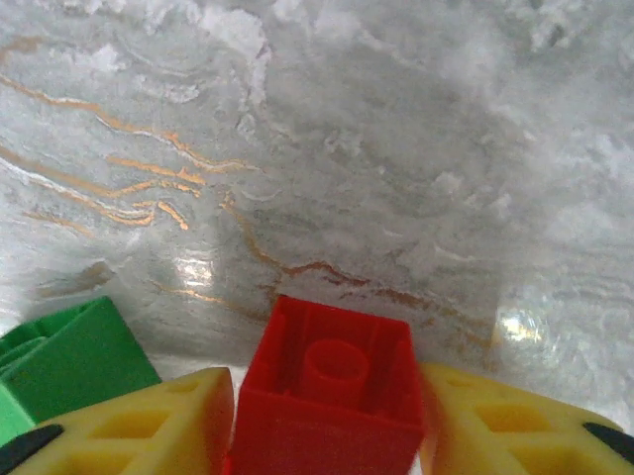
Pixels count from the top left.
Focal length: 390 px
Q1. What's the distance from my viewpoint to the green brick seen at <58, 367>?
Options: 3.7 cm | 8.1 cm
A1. 8.1 cm

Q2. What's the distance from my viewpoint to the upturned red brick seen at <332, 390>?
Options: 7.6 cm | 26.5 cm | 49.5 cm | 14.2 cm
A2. 7.6 cm

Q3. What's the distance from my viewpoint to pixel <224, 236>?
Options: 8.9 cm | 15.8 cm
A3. 8.9 cm

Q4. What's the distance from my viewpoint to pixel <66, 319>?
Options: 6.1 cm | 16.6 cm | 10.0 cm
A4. 10.0 cm

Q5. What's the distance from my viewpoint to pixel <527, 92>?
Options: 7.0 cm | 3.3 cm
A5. 7.0 cm

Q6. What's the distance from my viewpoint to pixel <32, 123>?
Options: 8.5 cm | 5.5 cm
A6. 8.5 cm

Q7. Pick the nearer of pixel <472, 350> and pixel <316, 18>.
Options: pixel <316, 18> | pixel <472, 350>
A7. pixel <316, 18>

